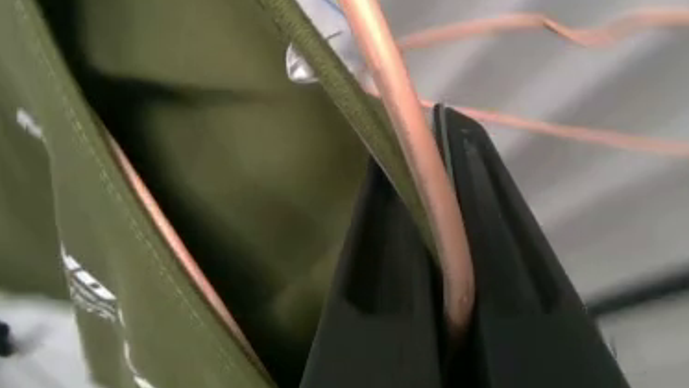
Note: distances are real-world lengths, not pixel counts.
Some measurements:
The spot at pixel (549, 194) lies at a distance from the spot at pixel (634, 320) of about 329 millimetres.
Along the camera's viewing axis, the spot at pixel (549, 194) is 1224 millimetres out.
Relative to the camera, the spot at pixel (684, 344) sits at a depth of 1186 millimetres.
The camera is separated from the spot at pixel (634, 320) by 1259 millimetres.
